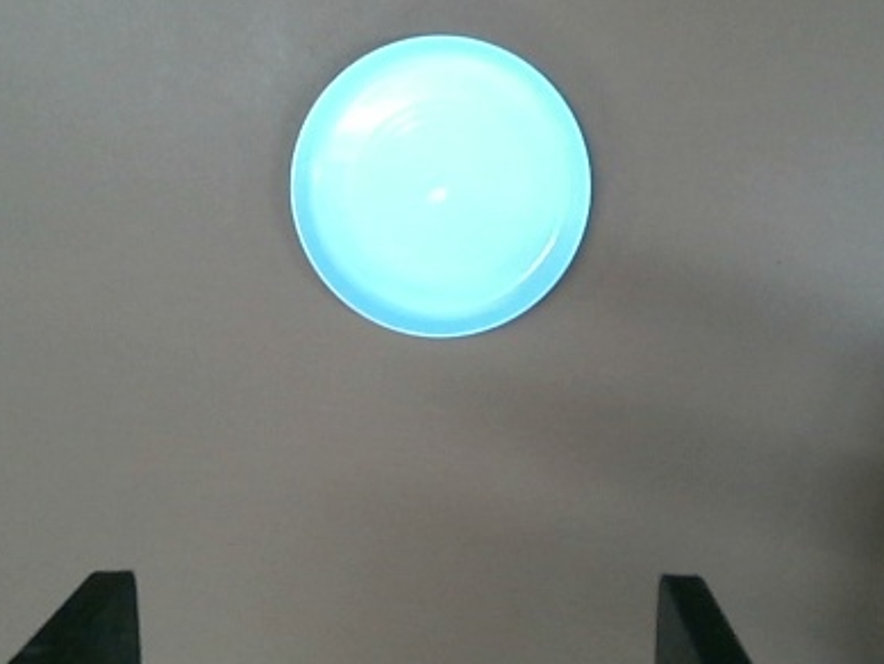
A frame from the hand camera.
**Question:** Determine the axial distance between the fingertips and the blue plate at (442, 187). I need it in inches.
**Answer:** 16.0 in

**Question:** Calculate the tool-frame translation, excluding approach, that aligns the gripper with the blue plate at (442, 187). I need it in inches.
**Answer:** 0.1 in to the right, then 3.7 in up

